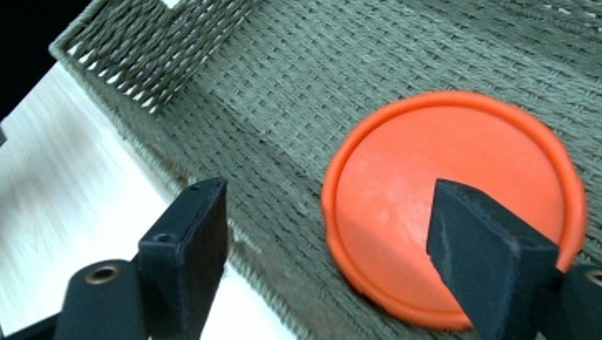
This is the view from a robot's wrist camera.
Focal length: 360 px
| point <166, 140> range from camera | 31 centimeters |
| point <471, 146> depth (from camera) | 23 centimeters |
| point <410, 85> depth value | 28 centimeters |
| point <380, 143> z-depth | 25 centimeters |
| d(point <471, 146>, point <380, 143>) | 6 centimeters |
